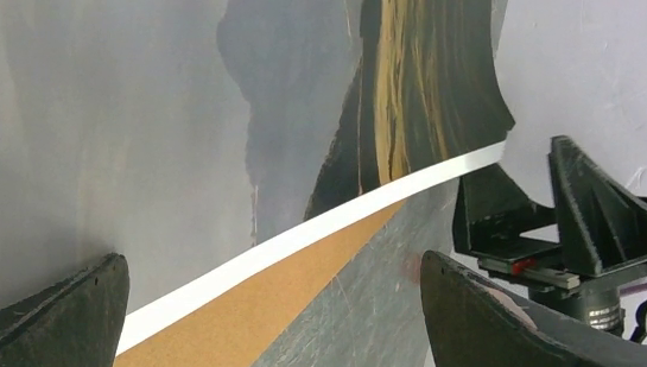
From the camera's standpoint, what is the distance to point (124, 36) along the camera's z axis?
13.3cm

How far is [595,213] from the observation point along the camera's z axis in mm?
314

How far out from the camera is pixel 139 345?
0.17 metres

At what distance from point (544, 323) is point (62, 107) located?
4.57 inches

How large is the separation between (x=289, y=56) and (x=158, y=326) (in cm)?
11.0

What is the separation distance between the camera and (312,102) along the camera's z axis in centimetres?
22.2

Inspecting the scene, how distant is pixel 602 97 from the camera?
0.49 m

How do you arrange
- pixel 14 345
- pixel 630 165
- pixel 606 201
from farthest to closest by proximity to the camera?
1. pixel 630 165
2. pixel 606 201
3. pixel 14 345

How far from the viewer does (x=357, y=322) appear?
353mm

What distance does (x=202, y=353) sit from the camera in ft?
0.65

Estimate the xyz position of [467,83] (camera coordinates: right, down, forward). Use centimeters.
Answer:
(10.7, -7.5, 40.4)

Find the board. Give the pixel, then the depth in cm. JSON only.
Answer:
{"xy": [240, 354], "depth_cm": 22.1}

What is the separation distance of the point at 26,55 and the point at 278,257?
14.1 centimetres

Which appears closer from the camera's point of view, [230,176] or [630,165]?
[230,176]

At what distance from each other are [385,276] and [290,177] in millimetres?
182

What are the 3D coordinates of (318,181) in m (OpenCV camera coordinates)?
(-0.003, -0.001, 0.245)

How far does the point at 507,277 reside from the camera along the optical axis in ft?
1.18

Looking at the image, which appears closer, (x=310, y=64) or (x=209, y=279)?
(x=209, y=279)
